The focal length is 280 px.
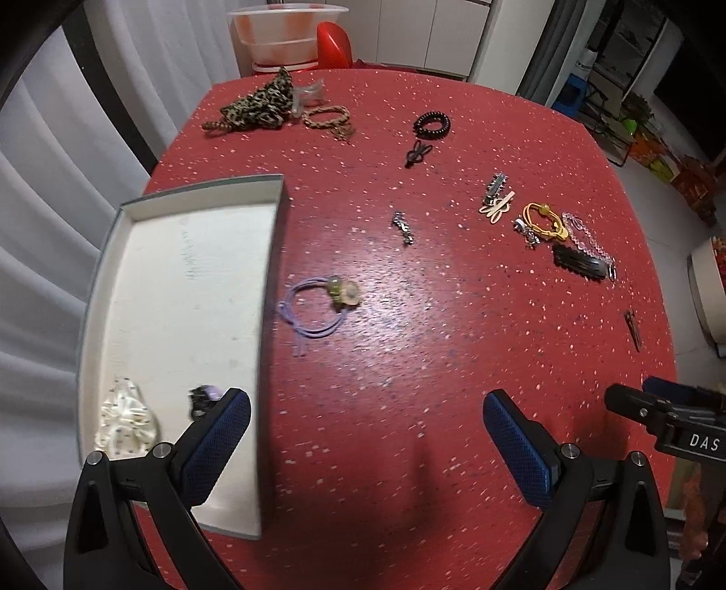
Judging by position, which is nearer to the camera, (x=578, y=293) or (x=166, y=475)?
(x=166, y=475)

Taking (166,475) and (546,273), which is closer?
(166,475)

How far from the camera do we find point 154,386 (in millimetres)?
188

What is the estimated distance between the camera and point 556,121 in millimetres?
349

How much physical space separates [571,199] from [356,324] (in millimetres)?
330

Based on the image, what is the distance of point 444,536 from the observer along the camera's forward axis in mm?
167

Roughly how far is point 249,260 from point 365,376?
0.137 m

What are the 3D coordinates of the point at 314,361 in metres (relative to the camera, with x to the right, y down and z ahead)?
(-0.038, 0.038, 0.207)

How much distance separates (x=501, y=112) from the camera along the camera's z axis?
33.0 centimetres

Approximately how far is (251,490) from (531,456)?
0.197 metres

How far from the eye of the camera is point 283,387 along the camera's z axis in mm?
200

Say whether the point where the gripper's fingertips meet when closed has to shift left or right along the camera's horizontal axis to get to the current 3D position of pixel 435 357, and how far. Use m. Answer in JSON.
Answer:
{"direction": "right", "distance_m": 0.055}

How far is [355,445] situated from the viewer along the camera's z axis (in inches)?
7.46

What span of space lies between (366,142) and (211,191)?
0.178m

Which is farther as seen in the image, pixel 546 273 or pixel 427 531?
pixel 546 273

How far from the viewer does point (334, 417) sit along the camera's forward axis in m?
0.195

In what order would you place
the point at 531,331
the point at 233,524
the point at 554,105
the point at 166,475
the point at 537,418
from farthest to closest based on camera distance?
the point at 554,105 > the point at 531,331 > the point at 537,418 > the point at 233,524 > the point at 166,475

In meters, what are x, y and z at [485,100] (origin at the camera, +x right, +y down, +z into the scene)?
(0.202, -0.352, 0.340)

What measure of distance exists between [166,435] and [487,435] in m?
0.267

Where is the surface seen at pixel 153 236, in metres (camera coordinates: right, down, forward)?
(-0.228, -0.080, 0.232)

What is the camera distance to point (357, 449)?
189 mm

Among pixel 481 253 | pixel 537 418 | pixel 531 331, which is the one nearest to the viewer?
pixel 537 418

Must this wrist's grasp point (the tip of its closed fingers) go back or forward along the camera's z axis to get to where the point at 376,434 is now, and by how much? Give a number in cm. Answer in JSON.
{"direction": "forward", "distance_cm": 6.2}

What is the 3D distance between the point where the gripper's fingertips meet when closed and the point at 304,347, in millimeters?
92

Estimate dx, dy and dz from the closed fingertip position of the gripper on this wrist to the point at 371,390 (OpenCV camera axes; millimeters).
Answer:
(5, 24, 72)

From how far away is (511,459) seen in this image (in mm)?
79

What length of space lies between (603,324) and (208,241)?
1.373 ft
